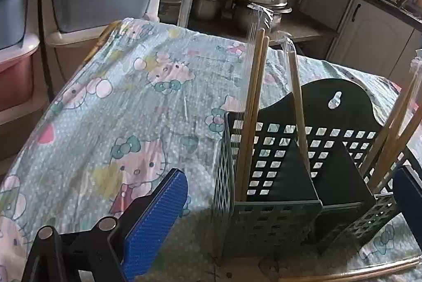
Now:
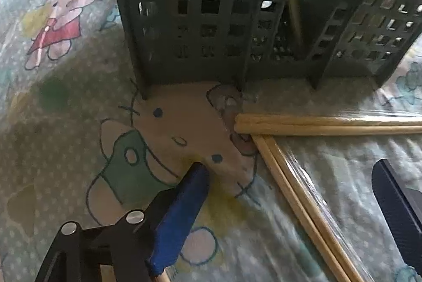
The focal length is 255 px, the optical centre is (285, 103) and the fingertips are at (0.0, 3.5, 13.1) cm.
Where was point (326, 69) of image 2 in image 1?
[328, 246]
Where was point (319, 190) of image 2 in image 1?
out of view
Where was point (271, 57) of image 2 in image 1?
[297, 245]
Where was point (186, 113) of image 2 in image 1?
[247, 276]
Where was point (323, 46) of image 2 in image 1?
[328, 239]
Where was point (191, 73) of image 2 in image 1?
[249, 254]
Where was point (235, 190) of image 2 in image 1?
out of view
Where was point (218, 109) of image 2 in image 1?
[266, 274]
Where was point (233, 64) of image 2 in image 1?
[275, 249]
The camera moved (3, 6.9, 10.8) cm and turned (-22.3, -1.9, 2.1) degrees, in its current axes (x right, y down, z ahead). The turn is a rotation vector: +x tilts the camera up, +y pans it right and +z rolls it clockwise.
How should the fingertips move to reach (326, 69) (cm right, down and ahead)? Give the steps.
In image 1: (328, 246)
Lens distortion: too large to triangulate
Depth by eye ≈ 15.4 cm
Right of the camera = (x − centre x) × depth / focal length = (326 − 285) × 15.4 / 255 = 2.5 cm
Down from the camera = (y − centre y) × depth / focal length = (69 − 103) × 15.4 / 255 = -2.1 cm
From the fingertips = (right, down, depth) − fingertips = (2.5, -2.1, 15.4) − (0.0, 3.5, 13.1) = (2.5, -5.6, 2.3) cm
Between the fingers? no
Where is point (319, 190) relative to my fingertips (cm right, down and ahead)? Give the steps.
In image 1: out of view, so can't triangulate
Depth by eye ≈ 12.7 cm
Right of the camera ≈ 1.8 cm
Down from the camera ≈ 4.5 cm
From the fingertips = (right, down, depth) − fingertips = (1.8, 4.5, 12.7) − (0.0, 3.5, 13.1) = (1.8, 1.0, -0.4) cm
Between the fingers? yes
